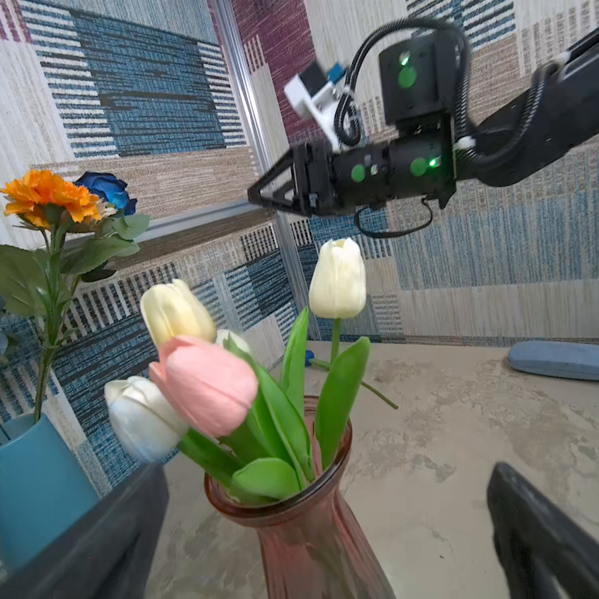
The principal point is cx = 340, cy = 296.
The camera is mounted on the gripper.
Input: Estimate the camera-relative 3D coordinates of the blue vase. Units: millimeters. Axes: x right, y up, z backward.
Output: (-298, -190, -342)
